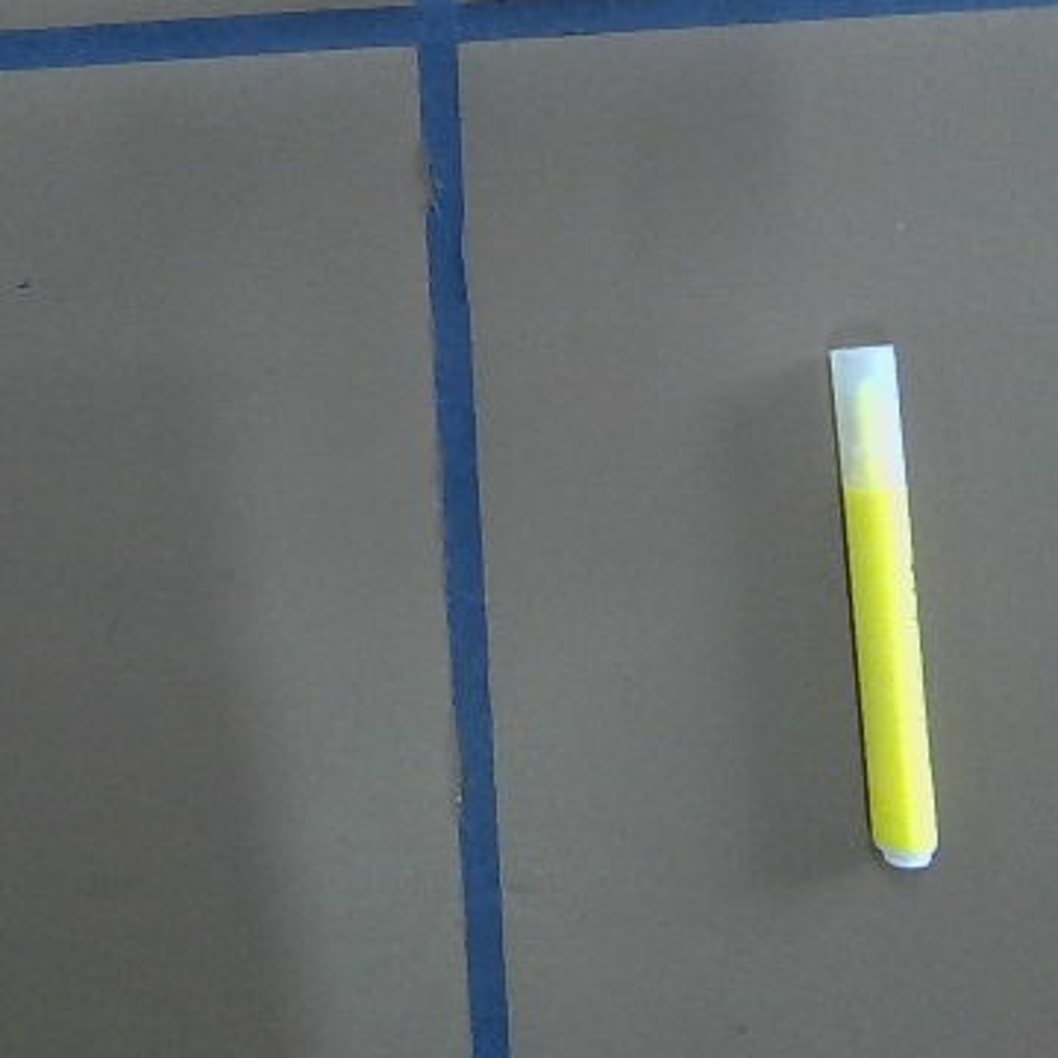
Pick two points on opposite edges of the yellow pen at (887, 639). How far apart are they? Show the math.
True span ≈ 13.4 cm
Opposite edges: (862, 347), (907, 868)
Span in pixels = √((907 − 862)² + (868 − 347)²) = 523 px
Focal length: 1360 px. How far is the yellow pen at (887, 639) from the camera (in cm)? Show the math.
Depth = focal length × true span / span in pixels = 1360 × 13.4 / 523 = 34.8 cm
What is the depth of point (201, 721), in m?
0.355
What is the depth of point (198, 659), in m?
0.354
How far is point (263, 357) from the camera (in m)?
0.351
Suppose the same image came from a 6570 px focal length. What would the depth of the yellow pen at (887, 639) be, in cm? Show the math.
Depth = focal length × true span / span in pixels = 6570 × 13.4 / 523 = 168.3 cm
